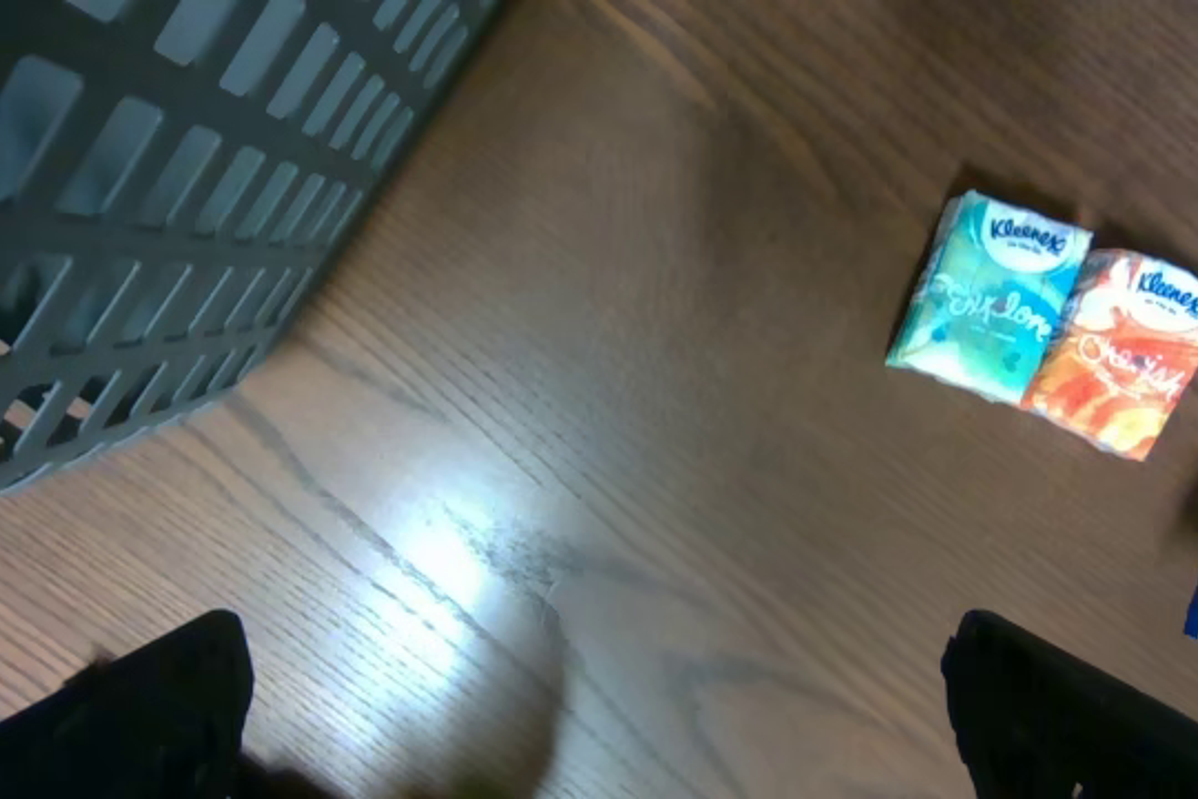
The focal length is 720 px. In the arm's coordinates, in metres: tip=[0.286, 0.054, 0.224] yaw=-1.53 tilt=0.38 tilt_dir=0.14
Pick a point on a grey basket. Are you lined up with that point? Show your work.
Grey basket: pixel (138, 147)
Spot straight below the gripper: (608, 435)
Error right in the image ~ -0.099 m
Error up in the image ~ 0.081 m
Image right, in the arm's axes = (cos(yaw), sin(yaw)) = (cos(-1.53), sin(-1.53)) = (0.041, -0.999)
Image up, in the arm's axes = (-sin(yaw), cos(yaw)) = (0.999, 0.041)
Move = error right * image right + error up * image up = -0.099 * (0.041, -0.999) + 0.081 * (0.999, 0.041) = (0.077, 0.102) m
Target = tip + move = (0.286, 0.054) + (0.077, 0.102) = (0.363, 0.156) m
Length of the move = sqrt(0.077**2 + 0.102**2) = 0.128 m
Lined up (within 0.02 m)? 0.128 >= 0.02, so no
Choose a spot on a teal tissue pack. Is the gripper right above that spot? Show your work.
Teal tissue pack: pixel (1008, 254)
Spot straight below the gripper: (608, 435)
Error right in the image ~ 0.157 m
Error up in the image ~ 0.079 m
Image right, in the arm's axes = (cos(yaw), sin(yaw)) = (cos(-1.53), sin(-1.53)) = (0.041, -0.999)
Image up, in the arm's axes = (-sin(yaw), cos(yaw)) = (0.999, 0.041)
Move = error right * image right + error up * image up = 0.157 * (0.041, -0.999) + 0.079 * (0.999, 0.041) = (0.085, -0.154) m
Target = tip + move = (0.286, 0.054) + (0.085, -0.154) = (0.371, -0.100) m
Length of the move = sqrt(0.085**2 + (-0.154)**2) = 0.176 m
Lined up (within 0.02 m)? 0.176 >= 0.02, so no
